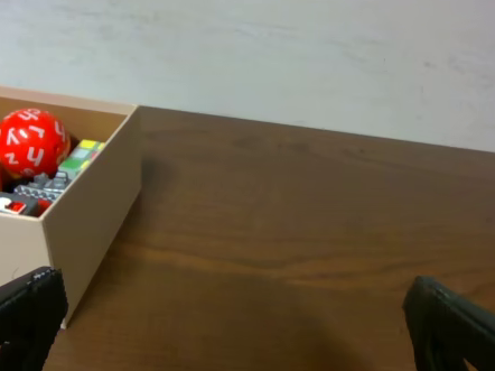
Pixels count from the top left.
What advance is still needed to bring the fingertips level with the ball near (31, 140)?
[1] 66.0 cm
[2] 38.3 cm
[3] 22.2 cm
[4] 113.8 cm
3
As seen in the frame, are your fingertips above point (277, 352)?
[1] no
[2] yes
2
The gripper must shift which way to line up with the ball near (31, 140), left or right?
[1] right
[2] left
2
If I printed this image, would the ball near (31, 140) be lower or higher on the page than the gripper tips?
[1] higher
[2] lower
1
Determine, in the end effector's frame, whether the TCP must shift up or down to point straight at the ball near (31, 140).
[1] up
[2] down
2
